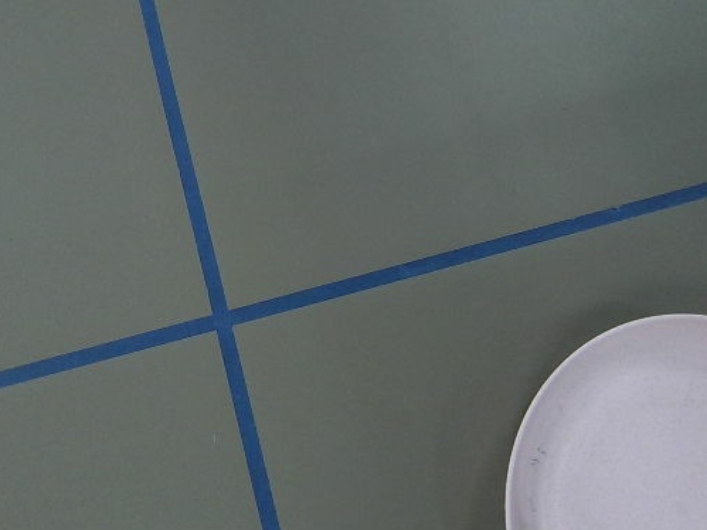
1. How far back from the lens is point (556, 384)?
~39.5 cm
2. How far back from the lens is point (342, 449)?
~40.0 cm
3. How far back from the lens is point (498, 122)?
~44.8 cm
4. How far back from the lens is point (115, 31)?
~44.5 cm
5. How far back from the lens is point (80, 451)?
~39.1 cm
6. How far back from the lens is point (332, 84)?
~44.7 cm
